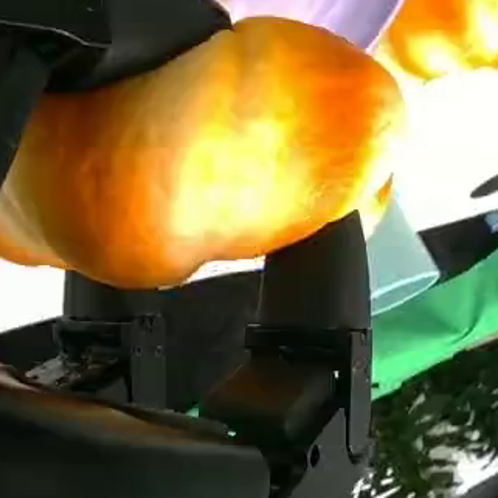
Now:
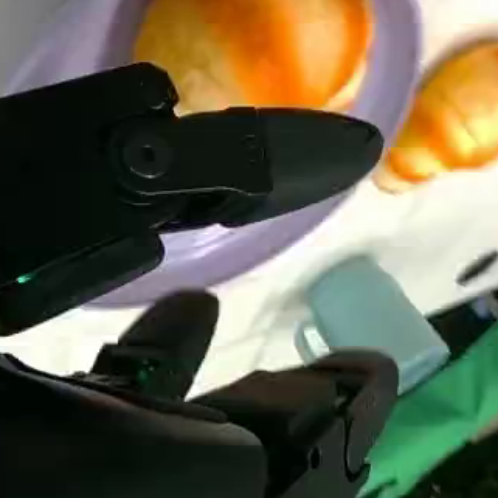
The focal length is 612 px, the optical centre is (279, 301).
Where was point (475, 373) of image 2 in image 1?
[477, 287]
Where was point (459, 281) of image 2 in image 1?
[475, 195]
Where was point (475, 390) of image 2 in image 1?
[474, 305]
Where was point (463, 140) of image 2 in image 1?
[491, 32]
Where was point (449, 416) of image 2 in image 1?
[443, 329]
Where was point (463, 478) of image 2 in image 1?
[453, 380]
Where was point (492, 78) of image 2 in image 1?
out of view
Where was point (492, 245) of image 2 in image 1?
out of view
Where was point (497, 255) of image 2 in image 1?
out of view
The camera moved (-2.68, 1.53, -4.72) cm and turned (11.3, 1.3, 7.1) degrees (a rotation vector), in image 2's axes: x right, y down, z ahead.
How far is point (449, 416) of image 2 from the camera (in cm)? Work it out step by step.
Same point in image 1: (443, 329)
Lens distortion: small
With the camera's turn undone = (443, 329) rotated by (-11.3, -1.3, -7.1) degrees = (442, 431)
Parallax in y = 431 - 416 = 15 px
Pixels from centre = 431 - 301 = 130 px
Depth = (focal length * move down - pixels from centre * move ahead) / parallax = (612 * 1.53 - 130 * (-4.72)) / 15 = (936.36 - (-613.6)) / 15 = 1549.96 / 15 = 103.3 cm
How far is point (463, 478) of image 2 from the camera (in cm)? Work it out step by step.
Same point in image 1: (453, 380)
Lens distortion: small
With the camera's turn undone = (453, 380) rotated by (-11.3, -1.3, -7.1) degrees = (462, 484)
Parallax in y = 484 - 478 = 6 px, too small to triangulate
Estimated depth ~ 414.9 cm
